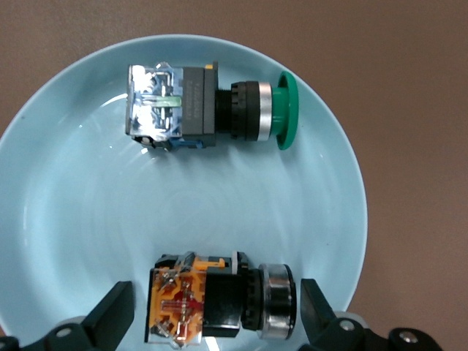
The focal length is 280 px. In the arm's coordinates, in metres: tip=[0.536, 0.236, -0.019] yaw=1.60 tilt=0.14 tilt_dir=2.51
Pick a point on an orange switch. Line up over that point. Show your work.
Orange switch: at (209, 303)
Spot straight below the gripper: (218, 285)
Gap right in the image ≈ -0.005 m
Gap up in the image ≈ 0.004 m
Image right, in the arm's axes = (cos(yaw), sin(yaw)) = (cos(1.60), sin(1.60)) = (-0.029, 1.000)
Image up, in the arm's axes = (-sin(yaw), cos(yaw)) = (-1.000, -0.029)
Move = gap right * image right + gap up * image up = -0.005 * (-0.029, 1.000) + 0.004 * (-1.000, -0.029) = (-0.004, -0.005) m
Target = tip + move = (0.536, 0.236) + (-0.004, -0.005) = (0.532, 0.231) m
Distance to move = sqrt((-0.004)^2 + (-0.005)^2) = 0.006 m
Lined up before the move (within 0.02 m)? 0.006 < 0.02, so yes
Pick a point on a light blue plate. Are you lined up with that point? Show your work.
Light blue plate: at (66, 219)
Spot straight below the gripper: (218, 285)
Gap right in the image ≈ -0.079 m
Gap up in the image ≈ 0.042 m
Image right, in the arm's axes = (cos(yaw), sin(yaw)) = (cos(1.60), sin(1.60)) = (-0.029, 1.000)
Image up, in the arm's axes = (-sin(yaw), cos(yaw)) = (-1.000, -0.029)
Move = gap right * image right + gap up * image up = -0.079 * (-0.029, 1.000) + 0.042 * (-1.000, -0.029) = (-0.040, -0.080) m
Target = tip + move = (0.536, 0.236) + (-0.040, -0.080) = (0.496, 0.156) m
Distance to move = sqrt((-0.040)^2 + (-0.080)^2) = 0.089 m
Lined up (within 0.02 m)? 0.089 >= 0.02, so no
